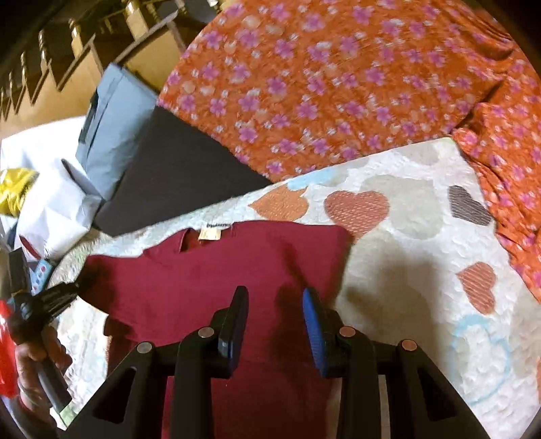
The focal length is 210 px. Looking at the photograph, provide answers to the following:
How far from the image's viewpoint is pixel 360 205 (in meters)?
0.256

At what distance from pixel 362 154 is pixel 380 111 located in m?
0.094

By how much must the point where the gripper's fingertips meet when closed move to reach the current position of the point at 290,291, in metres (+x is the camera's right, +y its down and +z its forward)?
(0.018, 0.016, 0.073)

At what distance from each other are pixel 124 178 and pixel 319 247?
19.92 inches

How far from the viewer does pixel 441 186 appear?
219 mm

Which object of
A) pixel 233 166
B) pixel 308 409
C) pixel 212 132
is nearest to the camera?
pixel 308 409

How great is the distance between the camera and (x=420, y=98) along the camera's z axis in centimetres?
23.3

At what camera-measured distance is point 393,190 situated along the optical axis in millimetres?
250

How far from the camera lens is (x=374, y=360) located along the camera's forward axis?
0.196 ft

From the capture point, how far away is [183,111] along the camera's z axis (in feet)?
0.985

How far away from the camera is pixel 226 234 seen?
30.5 centimetres

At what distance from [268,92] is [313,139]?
0.376 ft

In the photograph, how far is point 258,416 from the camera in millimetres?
133

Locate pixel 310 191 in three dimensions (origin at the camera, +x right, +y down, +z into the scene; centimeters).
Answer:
(6.1, -7.4, 31.5)

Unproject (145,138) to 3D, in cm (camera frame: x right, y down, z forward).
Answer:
(-26.4, -21.2, 34.2)

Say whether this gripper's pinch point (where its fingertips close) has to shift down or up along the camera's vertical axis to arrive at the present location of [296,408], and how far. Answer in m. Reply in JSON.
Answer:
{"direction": "down", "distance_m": 0.106}

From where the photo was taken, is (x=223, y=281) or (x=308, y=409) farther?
(x=223, y=281)

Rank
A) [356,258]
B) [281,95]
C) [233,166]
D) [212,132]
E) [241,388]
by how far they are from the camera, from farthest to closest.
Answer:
1. [233,166]
2. [212,132]
3. [281,95]
4. [356,258]
5. [241,388]

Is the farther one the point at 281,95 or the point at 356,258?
the point at 281,95

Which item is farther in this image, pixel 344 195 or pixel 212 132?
pixel 212 132

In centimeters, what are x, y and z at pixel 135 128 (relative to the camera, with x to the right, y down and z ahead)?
(-31.5, -25.8, 35.8)

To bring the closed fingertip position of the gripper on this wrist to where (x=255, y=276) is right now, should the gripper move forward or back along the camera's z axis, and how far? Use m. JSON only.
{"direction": "forward", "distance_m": 0.099}

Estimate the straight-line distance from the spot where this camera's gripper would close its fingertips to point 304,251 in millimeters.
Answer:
110

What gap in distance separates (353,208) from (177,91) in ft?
1.149

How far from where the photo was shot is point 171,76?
24.7cm

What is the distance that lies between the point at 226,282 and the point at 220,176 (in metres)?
0.244

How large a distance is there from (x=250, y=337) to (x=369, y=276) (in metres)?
0.132
